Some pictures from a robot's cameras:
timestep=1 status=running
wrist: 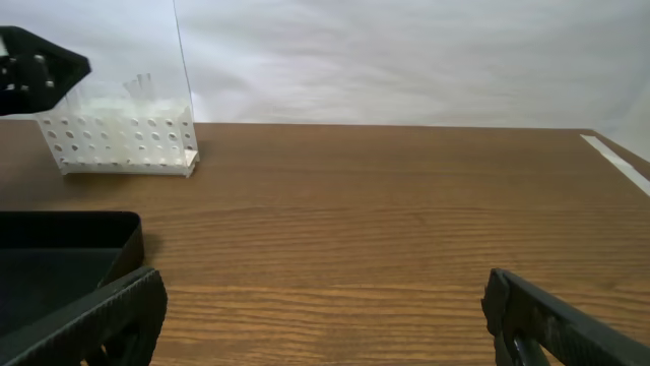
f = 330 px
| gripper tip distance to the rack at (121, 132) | 44cm. |
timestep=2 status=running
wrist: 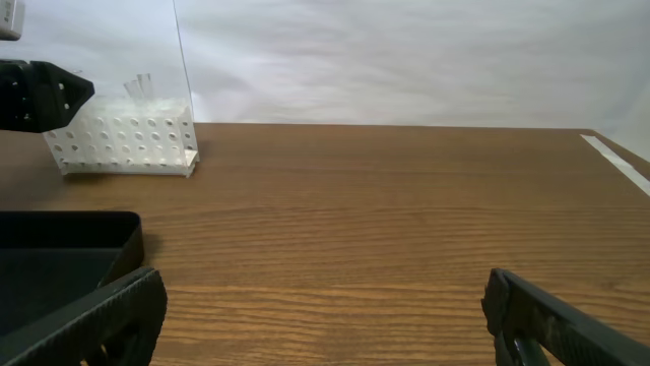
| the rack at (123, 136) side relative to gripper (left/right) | Left. |
